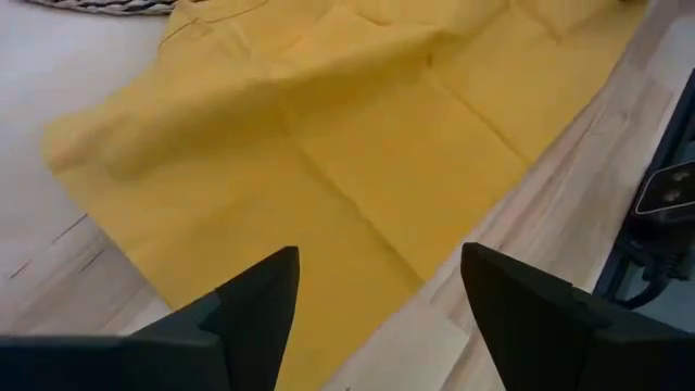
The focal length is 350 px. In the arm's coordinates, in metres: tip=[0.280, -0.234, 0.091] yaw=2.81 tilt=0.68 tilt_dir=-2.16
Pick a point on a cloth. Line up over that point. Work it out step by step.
Cloth: at (329, 126)
Going straight down, the gripper lands at: (334, 283)
Offset right in the image: about -0.005 m
Offset up in the image: about 0.101 m
Image right, in the arm's axes = (cos(yaw), sin(yaw)) = (cos(2.81), sin(2.81)) = (-0.946, 0.326)
Image up, in the arm's axes = (-sin(yaw), cos(yaw)) = (-0.326, -0.946)
Move = offset right * image right + offset up * image up = -0.005 * (-0.946, 0.326) + 0.101 * (-0.326, -0.946) = (-0.028, -0.097) m
Target = tip + move = (0.280, -0.234) + (-0.028, -0.097) = (0.252, -0.331) m
Distance to move = sqrt((-0.028)^2 + (-0.097)^2) = 0.101 m
Lined up before moving (within 0.02 m)? 0.101 >= 0.02, so no
